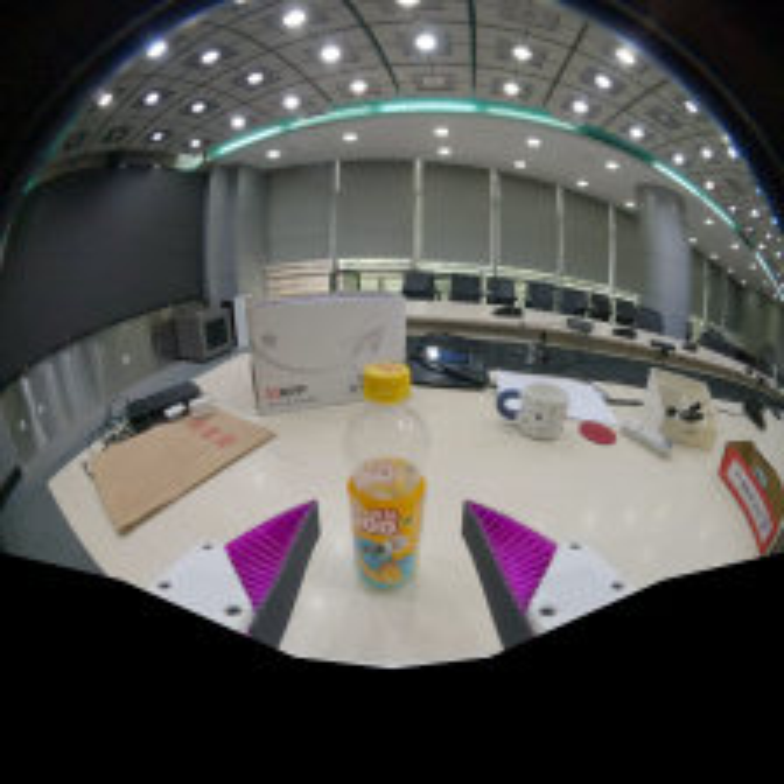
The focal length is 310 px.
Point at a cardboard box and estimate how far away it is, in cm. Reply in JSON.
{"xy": [306, 351], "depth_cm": 56.0}
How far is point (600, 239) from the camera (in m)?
4.435
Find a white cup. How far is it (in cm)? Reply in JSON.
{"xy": [544, 411], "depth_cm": 48.1}
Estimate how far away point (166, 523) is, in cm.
28.8
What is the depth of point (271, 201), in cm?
434.2
